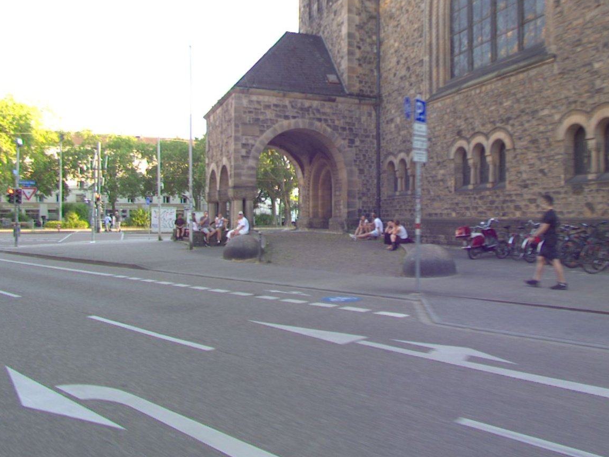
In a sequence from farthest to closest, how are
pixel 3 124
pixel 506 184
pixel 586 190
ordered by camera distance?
pixel 3 124 > pixel 506 184 > pixel 586 190

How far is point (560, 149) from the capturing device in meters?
14.9

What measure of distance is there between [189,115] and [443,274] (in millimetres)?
12755

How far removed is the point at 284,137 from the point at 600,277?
19.1 metres

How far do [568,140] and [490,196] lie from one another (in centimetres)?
355

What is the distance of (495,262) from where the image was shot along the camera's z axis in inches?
566

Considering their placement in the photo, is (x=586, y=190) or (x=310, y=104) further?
(x=310, y=104)

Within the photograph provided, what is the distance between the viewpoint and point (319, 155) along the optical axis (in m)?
28.3

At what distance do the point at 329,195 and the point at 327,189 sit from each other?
0.31 meters

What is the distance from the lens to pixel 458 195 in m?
19.6

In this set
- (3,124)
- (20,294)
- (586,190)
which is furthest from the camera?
(3,124)

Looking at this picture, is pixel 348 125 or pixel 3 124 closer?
pixel 348 125

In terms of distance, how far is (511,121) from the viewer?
55.2ft

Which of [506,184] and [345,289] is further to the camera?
[506,184]

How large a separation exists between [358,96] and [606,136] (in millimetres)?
13034

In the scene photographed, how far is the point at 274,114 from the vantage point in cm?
2365

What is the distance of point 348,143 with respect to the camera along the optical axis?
24.9 m

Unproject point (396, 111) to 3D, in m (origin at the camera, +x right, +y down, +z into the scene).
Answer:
(4.20, -5.15, 23.70)

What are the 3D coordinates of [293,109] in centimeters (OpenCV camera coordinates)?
(-46, -524, 2400)

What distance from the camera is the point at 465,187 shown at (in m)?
19.7

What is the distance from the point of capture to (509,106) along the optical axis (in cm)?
1697

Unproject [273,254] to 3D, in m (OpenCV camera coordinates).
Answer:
(-0.98, 0.84, 18.00)

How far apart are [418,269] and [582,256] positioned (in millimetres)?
4250
